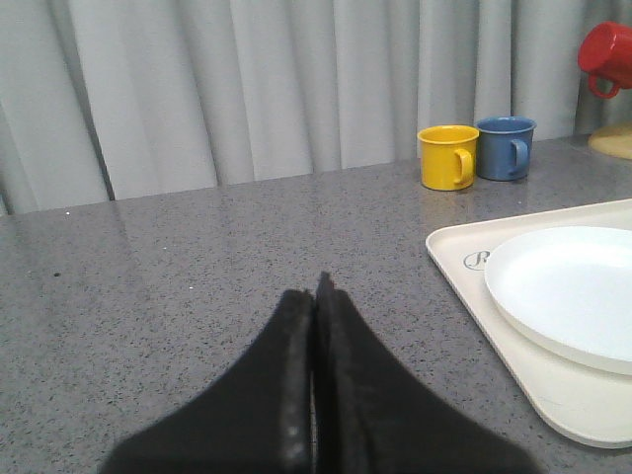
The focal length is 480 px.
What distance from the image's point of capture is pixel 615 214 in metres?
0.520

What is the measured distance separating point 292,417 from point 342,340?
1.04 inches

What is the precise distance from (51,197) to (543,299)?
0.653 m

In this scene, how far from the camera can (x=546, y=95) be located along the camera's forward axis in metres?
0.745

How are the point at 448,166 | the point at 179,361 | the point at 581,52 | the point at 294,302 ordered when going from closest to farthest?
the point at 294,302
the point at 179,361
the point at 448,166
the point at 581,52

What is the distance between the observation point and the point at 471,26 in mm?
707

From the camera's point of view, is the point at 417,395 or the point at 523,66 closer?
the point at 417,395

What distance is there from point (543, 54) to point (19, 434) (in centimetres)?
76.8

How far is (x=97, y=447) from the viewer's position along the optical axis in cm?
31.3

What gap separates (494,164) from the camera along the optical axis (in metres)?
0.639

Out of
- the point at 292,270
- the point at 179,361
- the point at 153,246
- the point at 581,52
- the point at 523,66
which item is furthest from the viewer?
the point at 523,66

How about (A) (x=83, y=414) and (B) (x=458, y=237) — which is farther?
(B) (x=458, y=237)

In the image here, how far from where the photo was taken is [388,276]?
462mm

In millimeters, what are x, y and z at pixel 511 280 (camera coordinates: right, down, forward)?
(170, 58, 426)

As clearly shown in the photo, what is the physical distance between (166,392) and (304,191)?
15.06 inches

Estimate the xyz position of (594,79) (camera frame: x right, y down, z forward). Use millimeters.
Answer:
(384, -187, 674)

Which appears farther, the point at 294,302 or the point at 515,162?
the point at 515,162

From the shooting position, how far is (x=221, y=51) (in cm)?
67.1

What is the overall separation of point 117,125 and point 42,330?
0.329 metres

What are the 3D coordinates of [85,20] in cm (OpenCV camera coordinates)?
(-29.3, -24.7, 61.9)

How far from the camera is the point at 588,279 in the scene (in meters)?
0.419

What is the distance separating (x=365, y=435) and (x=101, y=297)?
471mm

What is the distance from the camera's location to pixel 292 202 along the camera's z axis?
649 millimetres
